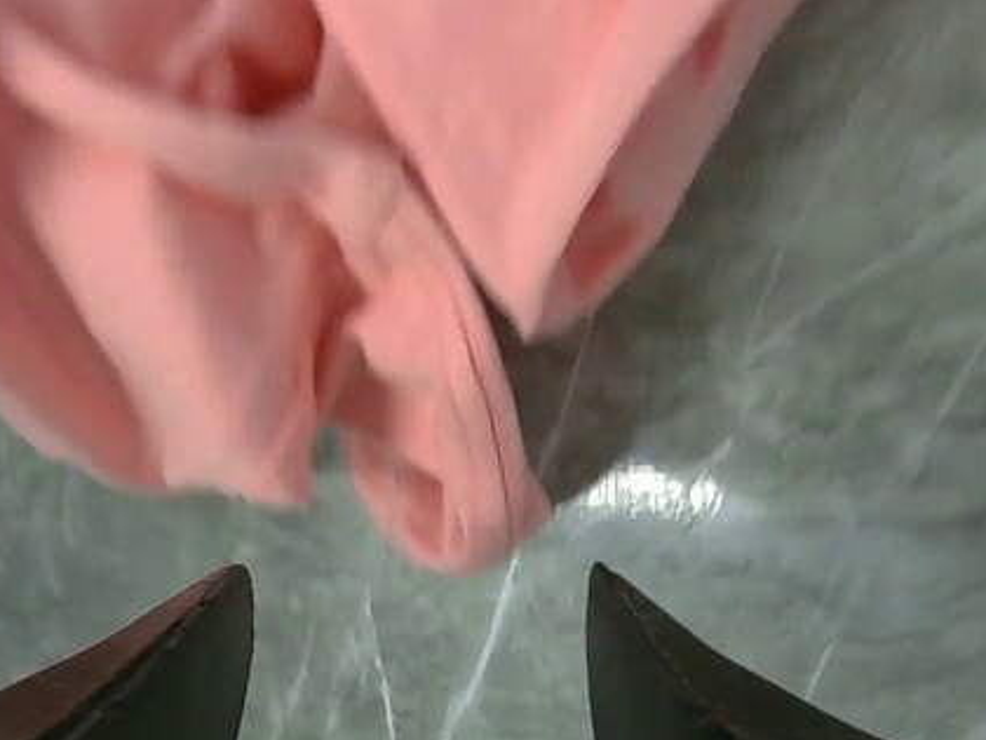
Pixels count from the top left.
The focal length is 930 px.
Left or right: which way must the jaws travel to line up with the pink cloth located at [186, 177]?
Going by the photo, left.
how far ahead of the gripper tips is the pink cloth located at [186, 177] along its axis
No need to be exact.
Around 7 cm to go.
